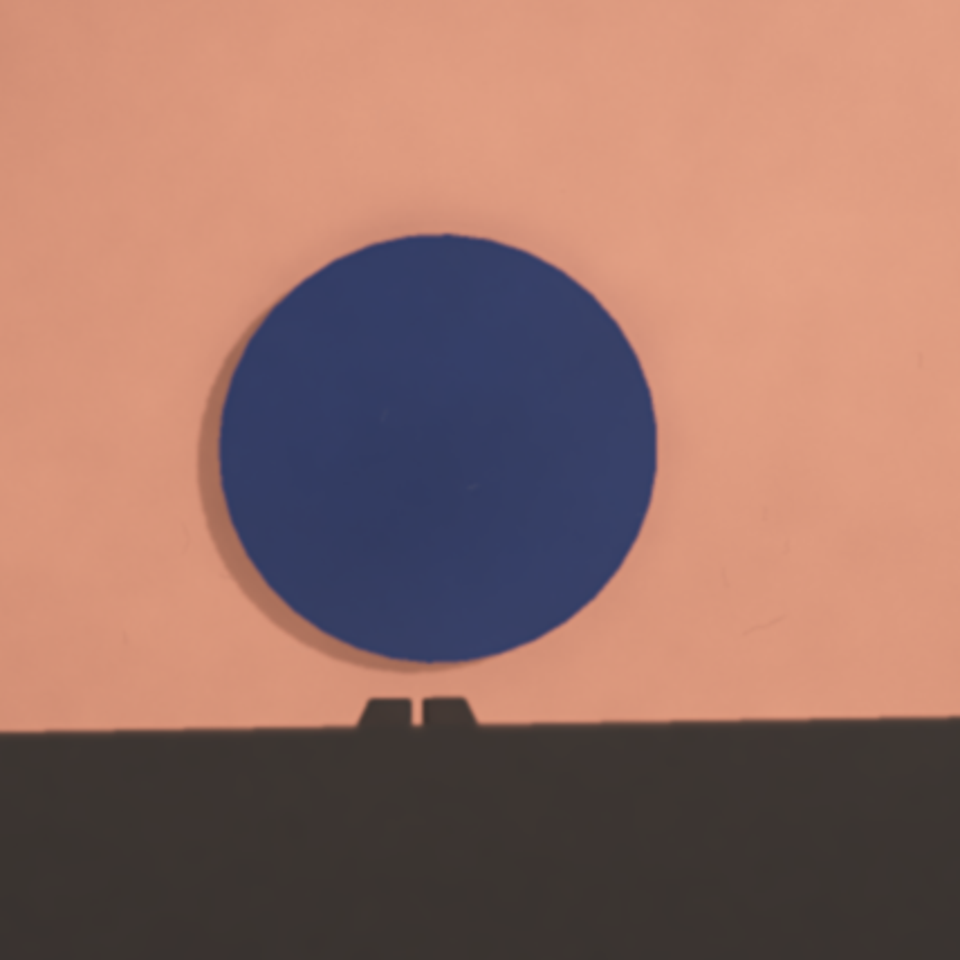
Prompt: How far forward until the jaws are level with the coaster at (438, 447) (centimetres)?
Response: 8.8 centimeters

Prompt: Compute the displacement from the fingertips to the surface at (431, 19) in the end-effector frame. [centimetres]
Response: 0.3 centimeters to the right / 9.7 centimeters up / 9.1 centimeters forward

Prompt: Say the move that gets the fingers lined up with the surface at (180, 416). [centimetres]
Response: 4.7 centimeters to the left / 2.1 centimeters up

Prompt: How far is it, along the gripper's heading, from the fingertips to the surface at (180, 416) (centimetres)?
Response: 9.1 centimeters

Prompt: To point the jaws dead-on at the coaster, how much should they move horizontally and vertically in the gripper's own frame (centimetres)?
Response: 0.5 centimeters to the right / 1.5 centimeters up

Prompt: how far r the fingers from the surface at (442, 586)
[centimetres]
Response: 8.9 centimeters

